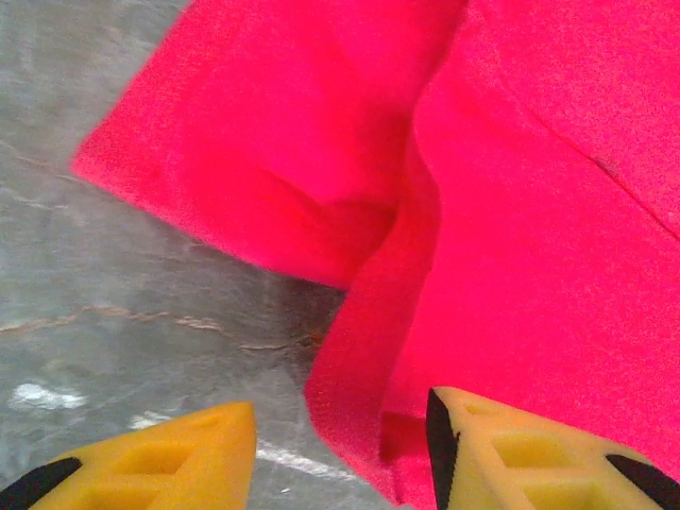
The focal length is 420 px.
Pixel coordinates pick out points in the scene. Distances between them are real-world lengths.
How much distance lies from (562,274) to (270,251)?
11.6cm

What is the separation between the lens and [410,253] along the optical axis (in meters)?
0.140

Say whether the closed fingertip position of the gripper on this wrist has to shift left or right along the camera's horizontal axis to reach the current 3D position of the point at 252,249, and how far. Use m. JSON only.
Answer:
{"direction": "left", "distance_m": 0.027}

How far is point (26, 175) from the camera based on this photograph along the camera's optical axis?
0.401 feet

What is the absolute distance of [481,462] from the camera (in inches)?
2.42

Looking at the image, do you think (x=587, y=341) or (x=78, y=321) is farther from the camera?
(x=587, y=341)

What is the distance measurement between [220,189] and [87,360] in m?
0.068

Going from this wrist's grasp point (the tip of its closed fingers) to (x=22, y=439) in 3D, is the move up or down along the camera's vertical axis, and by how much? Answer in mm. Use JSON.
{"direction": "down", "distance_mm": 22}

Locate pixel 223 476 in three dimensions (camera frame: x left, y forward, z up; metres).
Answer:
(0.019, 0.070, -0.037)

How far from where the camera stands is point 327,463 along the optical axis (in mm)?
157

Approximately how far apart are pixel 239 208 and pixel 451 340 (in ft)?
0.296

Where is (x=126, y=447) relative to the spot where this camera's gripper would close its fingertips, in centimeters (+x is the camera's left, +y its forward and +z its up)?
(3.6, -2.5, 0.3)

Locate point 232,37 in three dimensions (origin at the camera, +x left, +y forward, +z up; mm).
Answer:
(32, 131, 69)

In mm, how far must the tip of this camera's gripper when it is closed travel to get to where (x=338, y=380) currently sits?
34

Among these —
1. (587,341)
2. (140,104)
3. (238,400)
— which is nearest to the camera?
(140,104)

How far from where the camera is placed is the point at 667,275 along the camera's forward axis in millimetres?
172

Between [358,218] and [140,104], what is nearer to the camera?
[140,104]

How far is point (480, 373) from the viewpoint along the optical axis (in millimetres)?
158

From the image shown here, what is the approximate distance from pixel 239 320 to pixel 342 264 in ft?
0.132

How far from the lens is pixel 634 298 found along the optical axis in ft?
0.559

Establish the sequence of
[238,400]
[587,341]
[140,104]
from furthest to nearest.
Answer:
[587,341] → [238,400] → [140,104]

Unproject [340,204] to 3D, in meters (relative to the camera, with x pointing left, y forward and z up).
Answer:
(-0.002, 0.144, 0.018)

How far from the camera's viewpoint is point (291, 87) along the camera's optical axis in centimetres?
13.8

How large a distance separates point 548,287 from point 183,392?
142 millimetres

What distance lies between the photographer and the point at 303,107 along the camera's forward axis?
0.140 meters

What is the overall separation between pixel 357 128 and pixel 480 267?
7.0 cm
